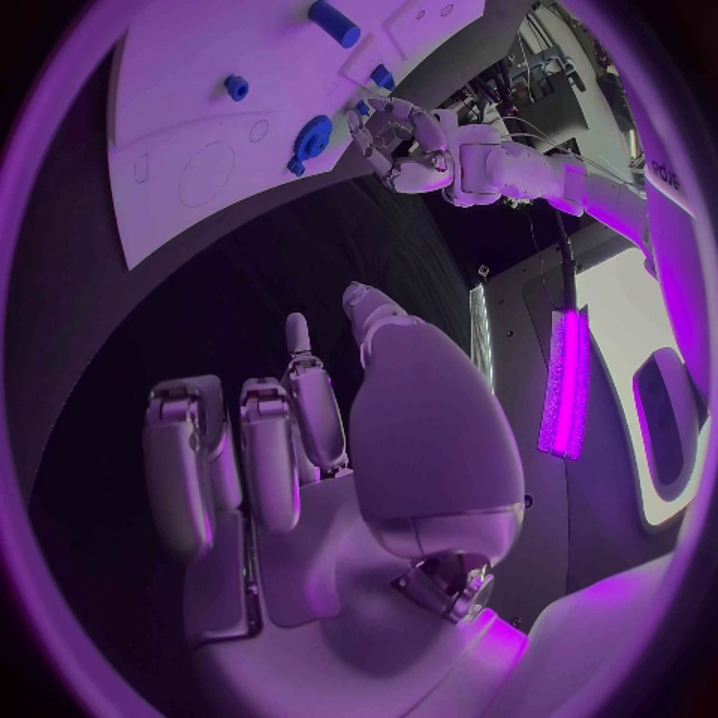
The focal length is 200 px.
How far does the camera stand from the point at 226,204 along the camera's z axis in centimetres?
19.0

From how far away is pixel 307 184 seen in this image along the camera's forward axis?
0.39 metres

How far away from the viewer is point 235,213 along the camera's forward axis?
24.9cm

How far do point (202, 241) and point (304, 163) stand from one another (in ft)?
0.60

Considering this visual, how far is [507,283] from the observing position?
7.724 ft

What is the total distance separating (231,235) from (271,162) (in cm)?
11.3

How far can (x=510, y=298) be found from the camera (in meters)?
2.21

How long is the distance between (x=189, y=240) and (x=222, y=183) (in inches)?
3.26

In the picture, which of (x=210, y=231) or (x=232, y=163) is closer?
(x=232, y=163)

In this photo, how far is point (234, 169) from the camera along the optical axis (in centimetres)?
15.6

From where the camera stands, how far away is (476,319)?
256.8cm

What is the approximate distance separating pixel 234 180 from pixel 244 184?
2.4 centimetres

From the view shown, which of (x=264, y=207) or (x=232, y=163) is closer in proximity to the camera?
(x=232, y=163)

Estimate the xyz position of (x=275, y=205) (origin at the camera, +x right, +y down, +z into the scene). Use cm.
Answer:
(-14.6, -23.0, 32.1)

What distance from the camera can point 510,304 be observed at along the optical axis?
217.5cm

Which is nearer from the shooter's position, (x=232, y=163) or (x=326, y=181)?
(x=232, y=163)

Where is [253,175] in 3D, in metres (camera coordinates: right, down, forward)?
(-0.122, -0.179, 0.190)
